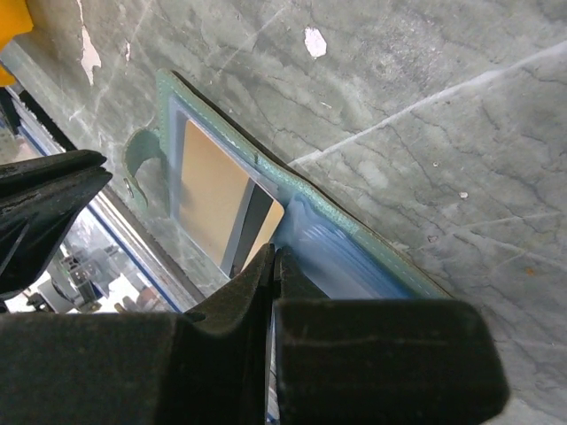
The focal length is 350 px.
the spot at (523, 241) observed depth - 3 inches
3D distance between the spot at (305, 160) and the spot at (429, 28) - 2 inches
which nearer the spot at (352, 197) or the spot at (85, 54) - the spot at (352, 197)
